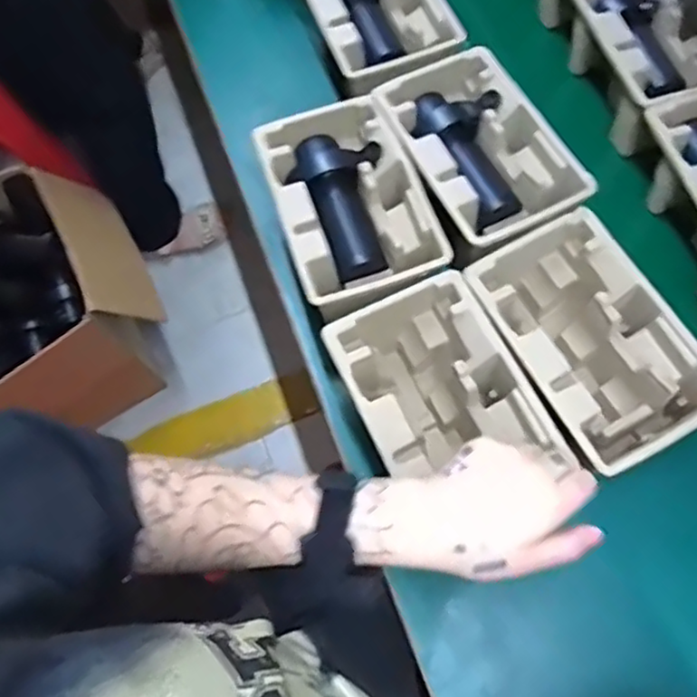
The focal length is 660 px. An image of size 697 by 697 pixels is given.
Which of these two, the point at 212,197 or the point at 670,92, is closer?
the point at 670,92

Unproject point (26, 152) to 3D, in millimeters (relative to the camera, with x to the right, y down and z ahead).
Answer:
(-679, -415, 1413)

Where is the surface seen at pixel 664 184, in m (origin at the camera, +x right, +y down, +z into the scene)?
(0.350, -0.182, 0.711)

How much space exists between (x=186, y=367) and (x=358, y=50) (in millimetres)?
964

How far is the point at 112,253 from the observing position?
1.277 meters

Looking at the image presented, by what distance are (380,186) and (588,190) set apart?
0.211 m

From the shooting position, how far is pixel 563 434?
1.844ft

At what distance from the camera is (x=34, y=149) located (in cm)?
141.2

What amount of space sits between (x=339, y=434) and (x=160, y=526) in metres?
0.290

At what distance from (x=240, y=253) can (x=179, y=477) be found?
131.7 cm

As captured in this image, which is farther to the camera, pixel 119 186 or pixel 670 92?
pixel 119 186

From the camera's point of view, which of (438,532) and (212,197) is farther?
(212,197)

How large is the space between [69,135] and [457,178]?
45.61 inches

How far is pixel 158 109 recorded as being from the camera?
1838mm

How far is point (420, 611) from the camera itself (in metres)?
0.626

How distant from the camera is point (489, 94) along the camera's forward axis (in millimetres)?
697

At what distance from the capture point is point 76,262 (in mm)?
1188

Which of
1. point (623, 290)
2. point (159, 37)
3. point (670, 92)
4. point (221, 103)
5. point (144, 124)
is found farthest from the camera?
point (159, 37)

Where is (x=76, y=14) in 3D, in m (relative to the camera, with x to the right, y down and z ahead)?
(-0.524, -0.644, 1.272)

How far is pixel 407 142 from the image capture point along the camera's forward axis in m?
0.687

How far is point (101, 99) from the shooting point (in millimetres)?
1465

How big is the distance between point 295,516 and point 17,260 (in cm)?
103.5

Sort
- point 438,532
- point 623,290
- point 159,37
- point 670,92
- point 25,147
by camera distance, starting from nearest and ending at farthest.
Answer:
point 438,532 < point 623,290 < point 670,92 < point 25,147 < point 159,37
